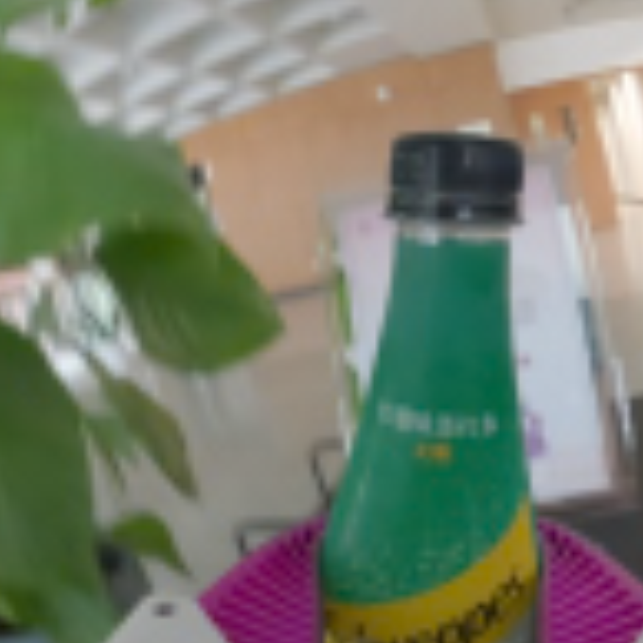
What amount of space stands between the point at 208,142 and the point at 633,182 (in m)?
6.136

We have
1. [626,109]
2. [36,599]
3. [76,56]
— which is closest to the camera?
[36,599]

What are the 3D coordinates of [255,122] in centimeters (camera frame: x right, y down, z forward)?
(-104.8, -287.9, 815.1)

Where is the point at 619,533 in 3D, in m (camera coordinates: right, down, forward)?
(0.230, 0.174, 0.396)

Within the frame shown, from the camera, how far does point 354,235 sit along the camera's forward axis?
55.1 cm

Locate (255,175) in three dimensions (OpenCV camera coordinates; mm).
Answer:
(-1017, -2109, 8302)

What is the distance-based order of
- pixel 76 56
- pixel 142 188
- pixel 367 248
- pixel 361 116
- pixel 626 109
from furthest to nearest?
pixel 361 116 > pixel 626 109 > pixel 76 56 > pixel 367 248 > pixel 142 188

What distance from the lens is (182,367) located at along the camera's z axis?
0.639m

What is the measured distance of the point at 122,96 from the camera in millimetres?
6515

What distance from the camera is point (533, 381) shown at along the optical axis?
1.531 ft

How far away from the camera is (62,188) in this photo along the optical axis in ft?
1.067

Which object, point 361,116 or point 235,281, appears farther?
point 361,116

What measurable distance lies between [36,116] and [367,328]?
0.338 meters

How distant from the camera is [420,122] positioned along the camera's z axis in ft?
24.016

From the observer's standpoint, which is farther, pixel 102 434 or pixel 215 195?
pixel 215 195

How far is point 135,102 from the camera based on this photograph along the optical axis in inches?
272.22

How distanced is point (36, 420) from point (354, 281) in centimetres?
31.1

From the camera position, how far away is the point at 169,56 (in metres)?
5.640

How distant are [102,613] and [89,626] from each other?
0.025 meters

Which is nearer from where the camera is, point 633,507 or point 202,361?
point 633,507

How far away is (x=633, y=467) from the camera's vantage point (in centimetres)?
42.3

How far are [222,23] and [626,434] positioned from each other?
6287mm

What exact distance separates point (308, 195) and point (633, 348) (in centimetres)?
638.7
